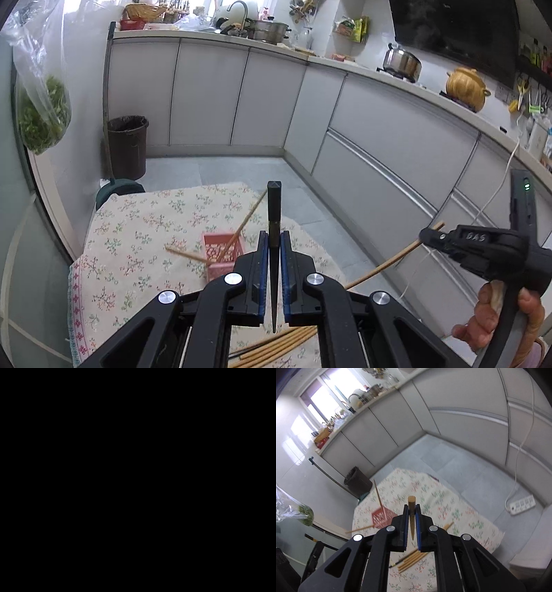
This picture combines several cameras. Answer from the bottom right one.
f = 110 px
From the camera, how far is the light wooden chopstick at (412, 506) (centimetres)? 10.7 cm
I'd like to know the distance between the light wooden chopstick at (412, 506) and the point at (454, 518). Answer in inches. 11.7 in
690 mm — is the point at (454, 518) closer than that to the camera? Yes
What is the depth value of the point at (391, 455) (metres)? 1.364 m
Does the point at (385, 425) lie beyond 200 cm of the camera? No
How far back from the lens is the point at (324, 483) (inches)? 31.0 in
